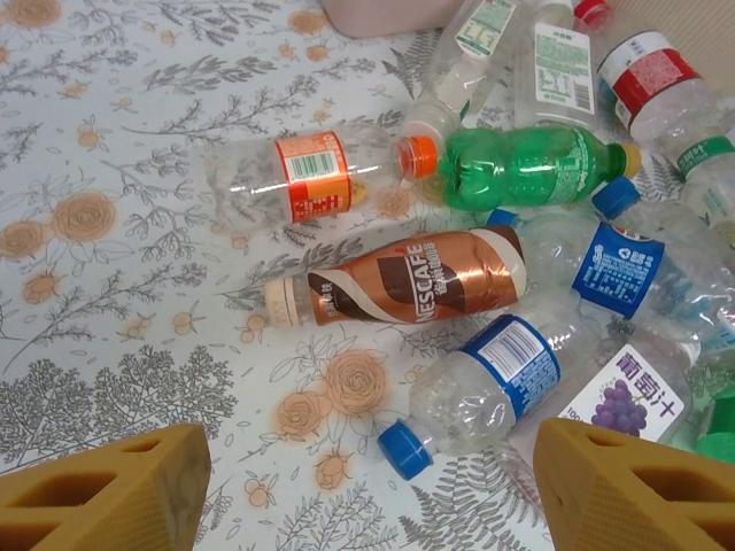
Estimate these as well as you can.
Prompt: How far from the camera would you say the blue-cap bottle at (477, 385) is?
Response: About 25.8 centimeters from the camera.

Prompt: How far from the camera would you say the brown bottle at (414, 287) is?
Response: About 27.4 centimeters from the camera.

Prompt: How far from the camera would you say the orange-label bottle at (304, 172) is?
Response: About 28.8 centimeters from the camera.

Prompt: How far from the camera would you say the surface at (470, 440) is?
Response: About 25.4 centimeters from the camera.

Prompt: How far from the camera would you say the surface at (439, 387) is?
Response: About 26.5 centimeters from the camera.

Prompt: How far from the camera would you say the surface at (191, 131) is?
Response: About 35.3 centimeters from the camera.

